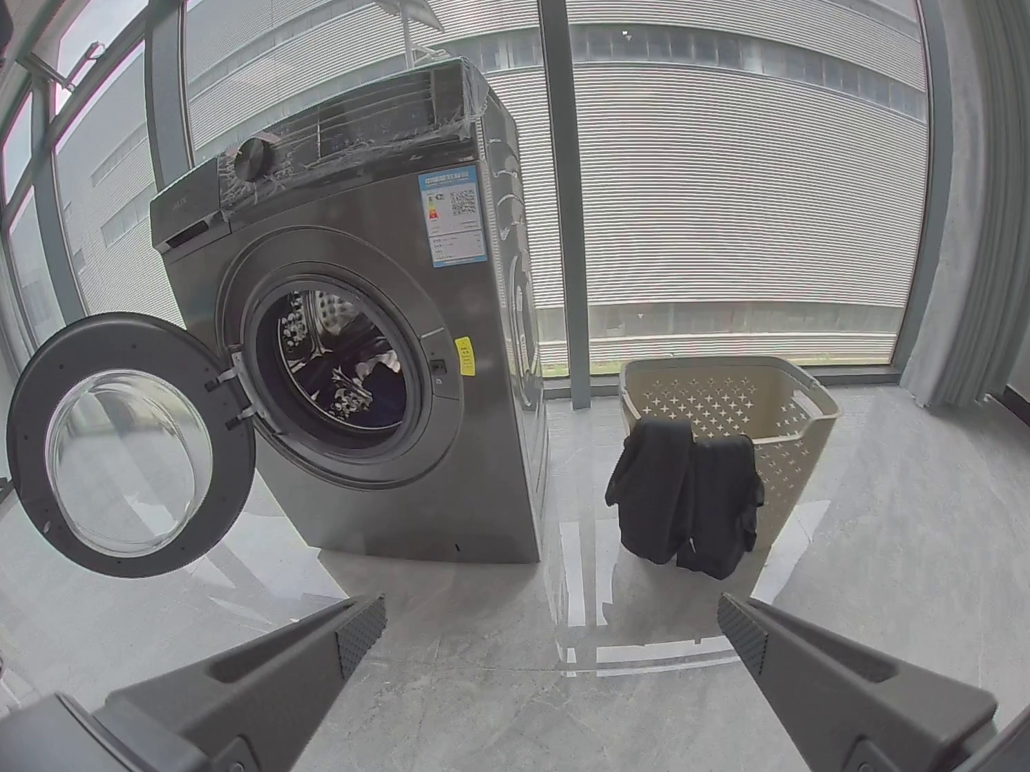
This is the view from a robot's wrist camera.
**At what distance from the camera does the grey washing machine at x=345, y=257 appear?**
40.6 cm

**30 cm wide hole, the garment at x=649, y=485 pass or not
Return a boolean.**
True

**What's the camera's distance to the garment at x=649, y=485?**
51.3 cm

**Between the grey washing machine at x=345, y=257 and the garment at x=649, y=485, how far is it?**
52.9 cm

